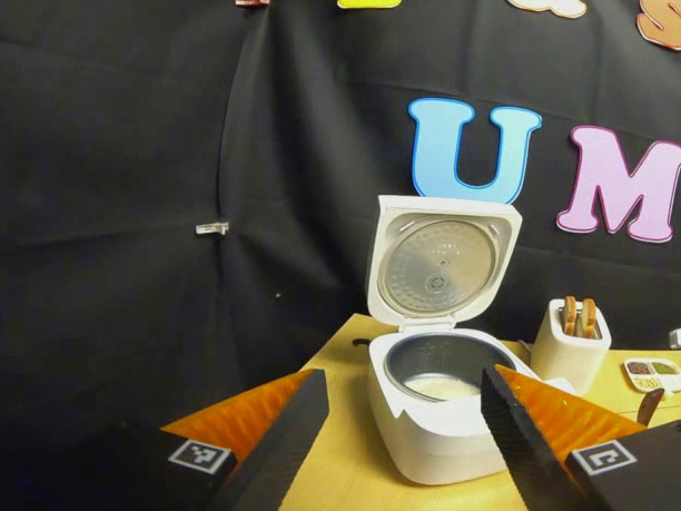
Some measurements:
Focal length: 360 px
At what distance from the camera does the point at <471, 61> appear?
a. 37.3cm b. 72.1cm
b.
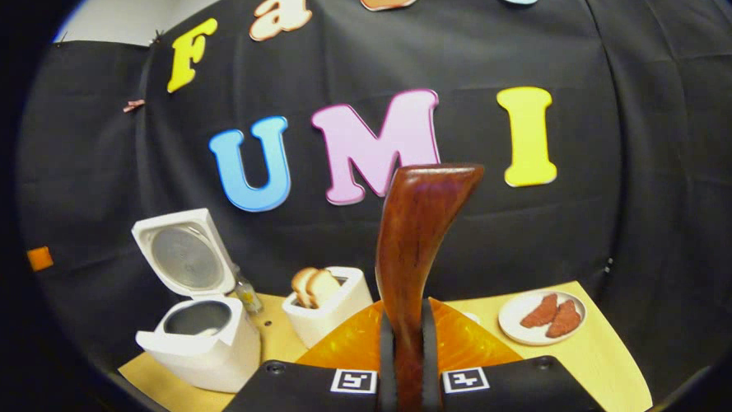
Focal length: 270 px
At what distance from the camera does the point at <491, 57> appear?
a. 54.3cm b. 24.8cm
a.
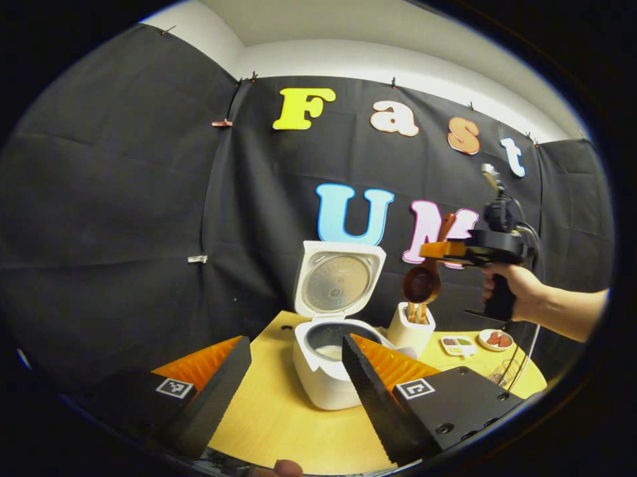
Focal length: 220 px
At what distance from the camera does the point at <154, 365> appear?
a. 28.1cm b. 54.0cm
b.
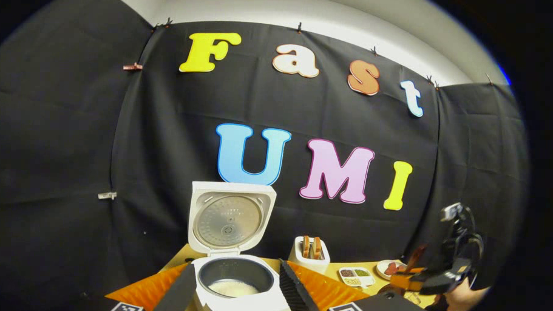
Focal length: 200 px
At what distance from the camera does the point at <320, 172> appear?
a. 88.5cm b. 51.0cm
a.
